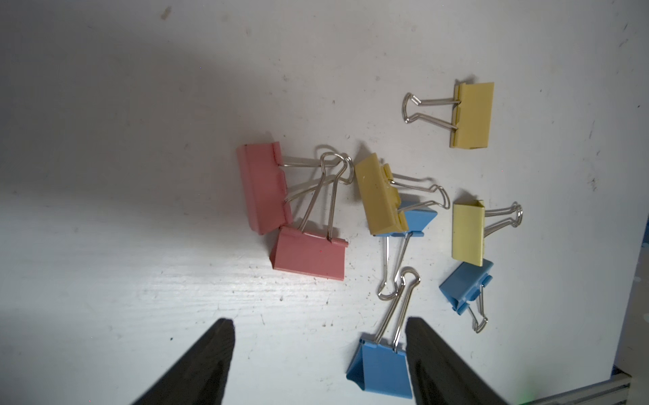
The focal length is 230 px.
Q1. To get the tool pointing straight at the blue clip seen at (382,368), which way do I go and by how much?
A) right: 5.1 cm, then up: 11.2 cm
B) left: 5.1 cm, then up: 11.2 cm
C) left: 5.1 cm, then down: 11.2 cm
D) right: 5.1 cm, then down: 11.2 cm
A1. D) right: 5.1 cm, then down: 11.2 cm

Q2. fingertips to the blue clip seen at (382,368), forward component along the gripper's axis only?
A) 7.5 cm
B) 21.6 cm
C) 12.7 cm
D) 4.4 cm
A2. D) 4.4 cm

